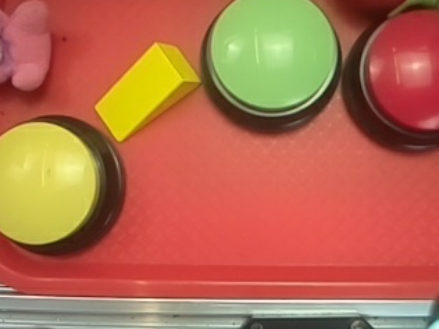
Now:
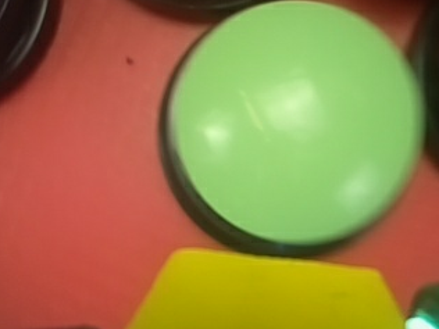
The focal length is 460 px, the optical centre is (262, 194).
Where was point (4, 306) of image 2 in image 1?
[91, 91]
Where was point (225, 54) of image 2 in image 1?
[254, 2]
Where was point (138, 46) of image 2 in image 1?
out of view
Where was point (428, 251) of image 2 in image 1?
[325, 156]
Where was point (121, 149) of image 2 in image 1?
[185, 36]
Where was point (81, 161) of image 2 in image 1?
[162, 34]
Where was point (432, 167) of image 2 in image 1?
[345, 111]
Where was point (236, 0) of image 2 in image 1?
out of view
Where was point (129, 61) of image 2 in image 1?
out of view
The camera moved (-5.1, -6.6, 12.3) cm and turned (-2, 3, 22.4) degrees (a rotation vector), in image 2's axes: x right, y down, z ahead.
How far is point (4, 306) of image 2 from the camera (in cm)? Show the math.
Same point in image 1: (91, 91)
Lens distortion: too large to triangulate
Depth by eye ≈ 16.0 cm
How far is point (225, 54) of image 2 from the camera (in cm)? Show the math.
Same point in image 1: (254, 2)
Lens distortion: small
With the camera's turn undone = (254, 2) rotated by (2, -3, -22.4) degrees = (153, 5)
Shift in x = 153 - 225 = -72 px
Pixels from centre = 153 - 262 = -109 px
Depth = (focal length × move right - pixels from centre × move ahead) / shift = (460 × (-5.1) - (-109) × 12.3) / (-72) = (-2346 - (-1340.7)) / (-72) = -1005.3 / (-72) = 14.0 cm
